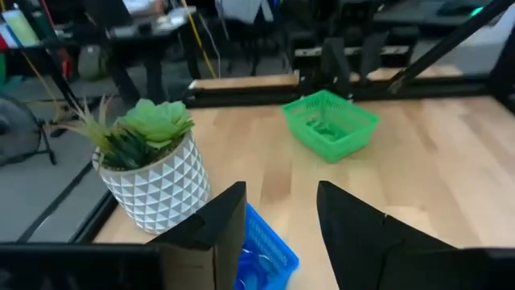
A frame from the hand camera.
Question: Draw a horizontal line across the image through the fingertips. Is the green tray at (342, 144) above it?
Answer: Yes

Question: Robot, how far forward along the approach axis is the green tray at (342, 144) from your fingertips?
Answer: About 30.6 cm

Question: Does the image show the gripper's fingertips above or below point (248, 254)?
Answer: Above

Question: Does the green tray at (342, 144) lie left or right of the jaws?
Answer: Right

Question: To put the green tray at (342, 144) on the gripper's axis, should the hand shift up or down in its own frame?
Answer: Down

